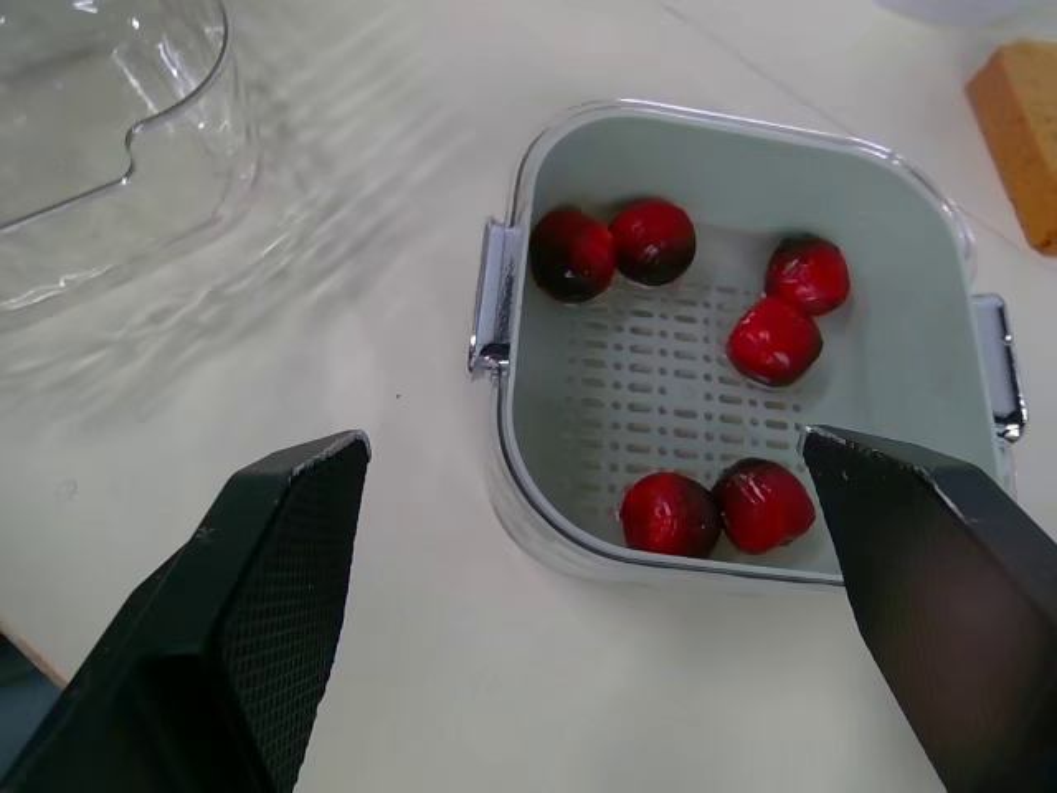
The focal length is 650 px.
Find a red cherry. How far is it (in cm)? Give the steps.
Pixel: (765, 504)
Edges: (741, 462), (783, 544)
Span in pixels = sqrt((783 - 741)^2 + (544 - 462)^2) = 92 px
Real span: about 2.9 cm
Distance from the camera = focal length * real span / span in pixels = 650 * 2.9 / 92 = 20.5 cm
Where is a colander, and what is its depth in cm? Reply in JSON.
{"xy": [618, 389], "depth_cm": 24.0}
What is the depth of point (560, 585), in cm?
22.9
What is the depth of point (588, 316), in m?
0.25
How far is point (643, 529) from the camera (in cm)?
20.3
